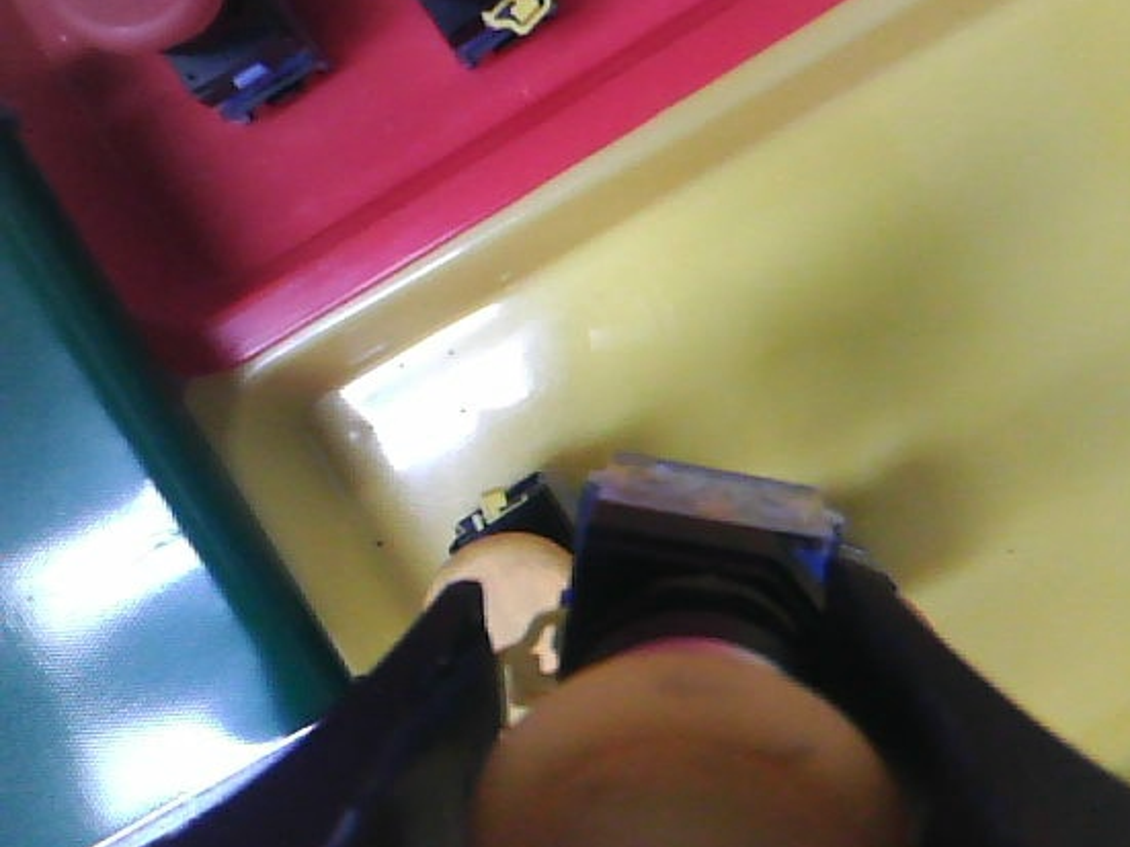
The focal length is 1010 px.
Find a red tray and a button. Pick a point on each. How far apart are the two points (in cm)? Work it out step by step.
Red tray: pixel (372, 179), depth ~ 28.4 cm
Button: pixel (698, 782), depth ~ 7.7 cm
Gap in the image plane ~ 11.9 cm
Depth gap = 28.4 - 7.7 = 20.7 cm
Distance = sqrt(gap in the image plane**2 + depth gap**2) = sqrt(11.9**2 + 20.7**2) = 23.9 cm
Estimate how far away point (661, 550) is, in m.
0.11
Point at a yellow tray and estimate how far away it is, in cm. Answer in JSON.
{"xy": [985, 320], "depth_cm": 29.2}
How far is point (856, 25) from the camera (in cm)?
25.9
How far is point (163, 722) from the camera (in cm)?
22.4
